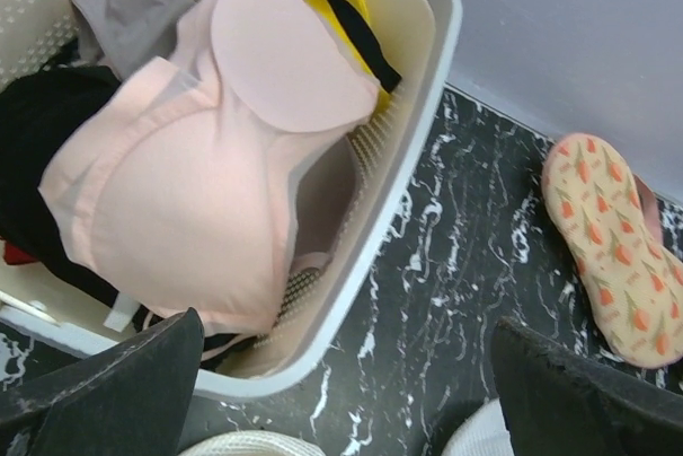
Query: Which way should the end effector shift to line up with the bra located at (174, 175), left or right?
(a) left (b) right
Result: a
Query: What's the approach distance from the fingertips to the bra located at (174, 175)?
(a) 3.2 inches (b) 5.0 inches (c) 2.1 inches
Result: b
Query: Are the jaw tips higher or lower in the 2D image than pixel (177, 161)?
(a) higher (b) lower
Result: b
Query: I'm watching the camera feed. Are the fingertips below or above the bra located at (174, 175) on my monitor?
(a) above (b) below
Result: b
